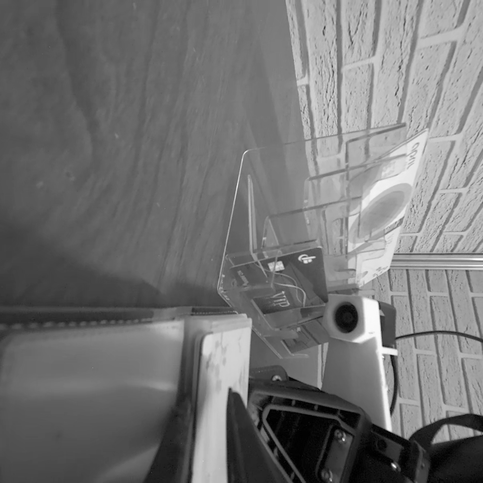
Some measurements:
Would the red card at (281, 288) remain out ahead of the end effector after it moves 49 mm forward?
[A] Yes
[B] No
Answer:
A
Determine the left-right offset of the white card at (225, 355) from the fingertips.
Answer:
Right by 6 mm.
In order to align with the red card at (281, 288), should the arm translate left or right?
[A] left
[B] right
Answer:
B
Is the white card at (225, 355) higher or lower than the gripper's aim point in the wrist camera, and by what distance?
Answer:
Up by 8 mm.
